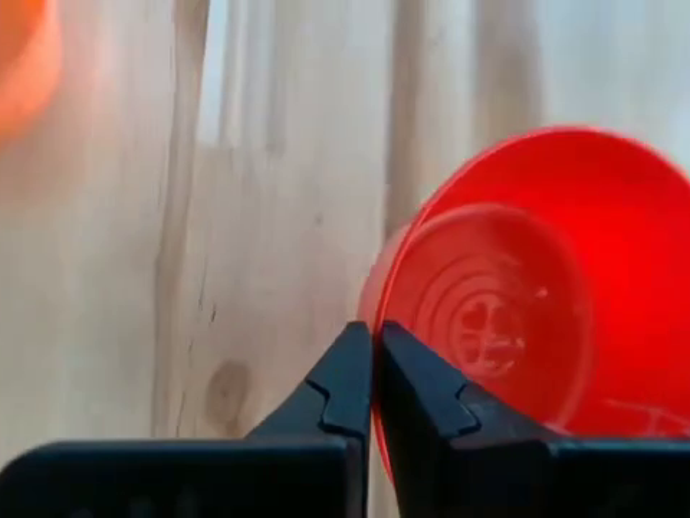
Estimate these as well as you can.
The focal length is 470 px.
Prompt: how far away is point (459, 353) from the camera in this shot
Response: 5.9 in.

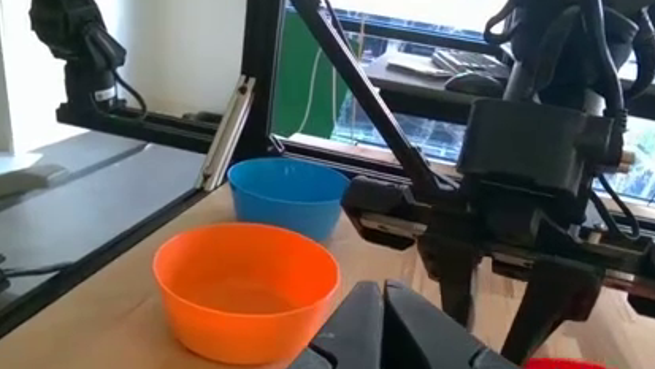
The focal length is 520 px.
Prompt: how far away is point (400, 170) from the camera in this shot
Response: 25.2 in.

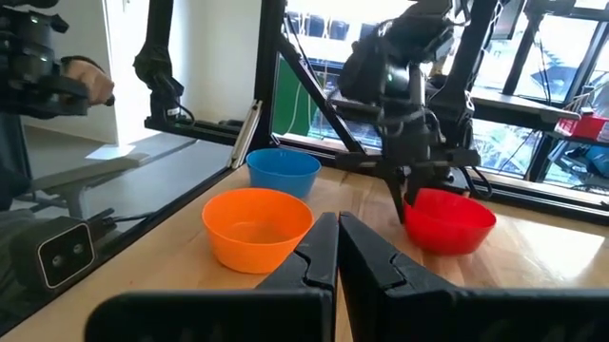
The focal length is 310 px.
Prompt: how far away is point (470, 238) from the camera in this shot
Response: 14.7 in.

